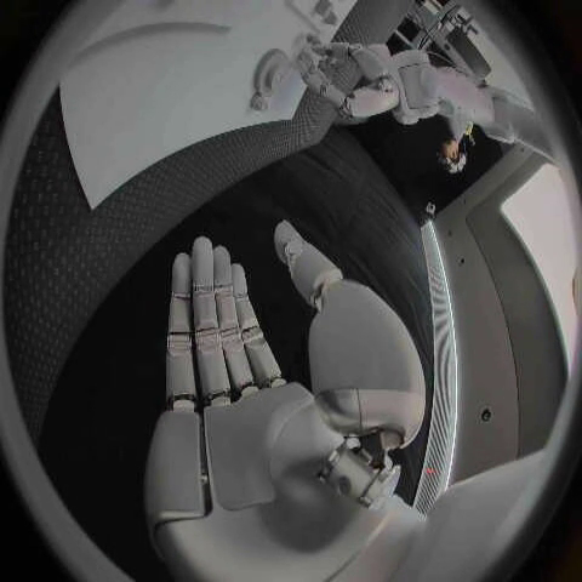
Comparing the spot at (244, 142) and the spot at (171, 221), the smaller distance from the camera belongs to the spot at (171, 221).
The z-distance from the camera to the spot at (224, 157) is 222 mm.
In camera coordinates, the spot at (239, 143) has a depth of 230 mm.
